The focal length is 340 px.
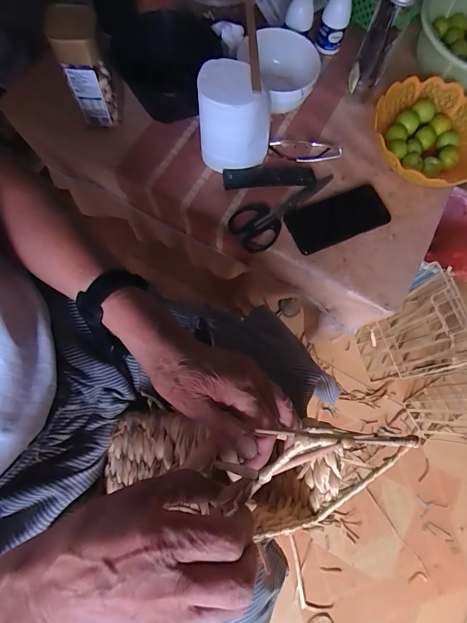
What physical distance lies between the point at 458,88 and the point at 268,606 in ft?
2.644

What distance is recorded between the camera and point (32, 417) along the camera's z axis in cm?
31.7

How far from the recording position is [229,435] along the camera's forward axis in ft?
0.887

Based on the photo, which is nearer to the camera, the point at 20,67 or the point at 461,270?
the point at 20,67

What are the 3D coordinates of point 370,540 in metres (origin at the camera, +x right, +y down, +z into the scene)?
(0.328, 0.547, 0.796)

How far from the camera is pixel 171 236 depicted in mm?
663

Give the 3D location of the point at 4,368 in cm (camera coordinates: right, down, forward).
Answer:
(-20.1, 5.1, 30.1)

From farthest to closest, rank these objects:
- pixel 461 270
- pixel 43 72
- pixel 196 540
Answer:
pixel 461 270
pixel 43 72
pixel 196 540

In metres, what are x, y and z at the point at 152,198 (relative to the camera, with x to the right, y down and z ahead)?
(-0.136, -0.189, 0.574)

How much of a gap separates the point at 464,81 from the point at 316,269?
1.402 feet

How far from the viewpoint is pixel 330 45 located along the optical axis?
2.075 feet

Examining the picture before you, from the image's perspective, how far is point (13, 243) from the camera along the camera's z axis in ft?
1.125

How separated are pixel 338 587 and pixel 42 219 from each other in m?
0.942

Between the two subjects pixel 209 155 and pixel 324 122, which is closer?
pixel 209 155

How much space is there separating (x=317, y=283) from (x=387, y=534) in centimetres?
68.2

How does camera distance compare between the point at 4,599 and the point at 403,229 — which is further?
the point at 403,229

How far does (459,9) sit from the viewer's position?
25.86 inches

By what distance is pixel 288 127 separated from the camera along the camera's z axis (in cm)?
59.7

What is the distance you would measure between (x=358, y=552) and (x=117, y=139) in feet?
3.285

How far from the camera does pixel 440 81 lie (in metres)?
0.580

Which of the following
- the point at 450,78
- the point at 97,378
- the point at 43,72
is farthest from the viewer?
the point at 43,72

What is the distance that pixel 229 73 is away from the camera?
457 millimetres

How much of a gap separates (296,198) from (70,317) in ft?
1.234
